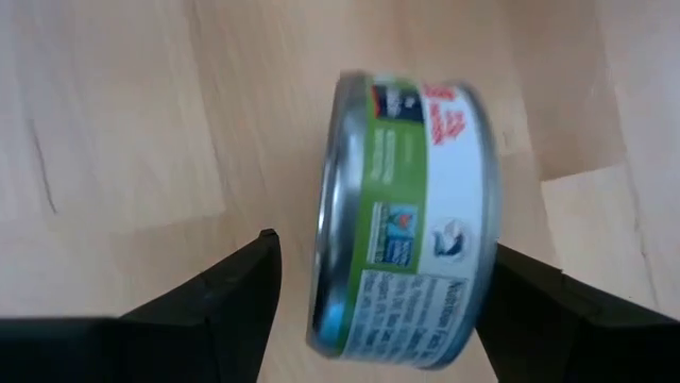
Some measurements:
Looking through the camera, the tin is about 0.069 m away.
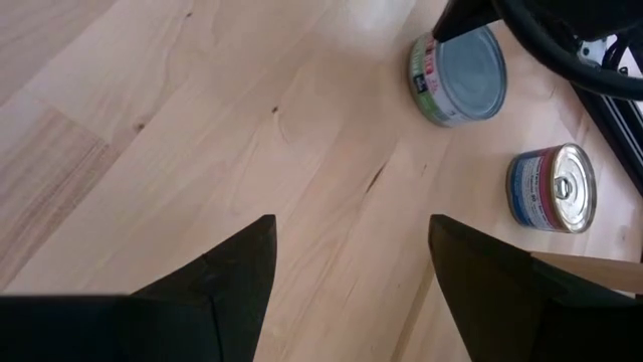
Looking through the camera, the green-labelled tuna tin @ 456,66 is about 0.244 m away.
